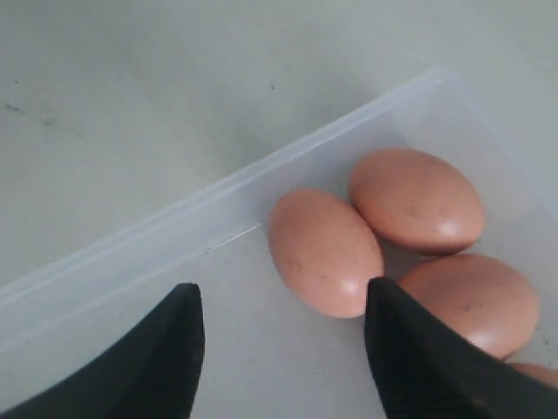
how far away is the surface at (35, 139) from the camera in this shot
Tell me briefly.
Along the camera's viewing axis, the surface at (35, 139) is 9.6 inches out.
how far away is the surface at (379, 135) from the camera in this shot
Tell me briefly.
Along the camera's viewing axis, the surface at (379, 135) is 8.7 inches out.
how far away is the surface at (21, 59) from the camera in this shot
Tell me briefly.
Along the camera's viewing axis, the surface at (21, 59) is 10.2 inches out.
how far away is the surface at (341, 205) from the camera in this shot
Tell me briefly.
Along the camera's viewing axis, the surface at (341, 205) is 7.0 inches out.
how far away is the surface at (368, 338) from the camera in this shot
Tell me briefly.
Along the camera's viewing axis, the surface at (368, 338) is 4.6 inches out.
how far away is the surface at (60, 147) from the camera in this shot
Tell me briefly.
Along the camera's viewing axis, the surface at (60, 147) is 9.4 inches out.
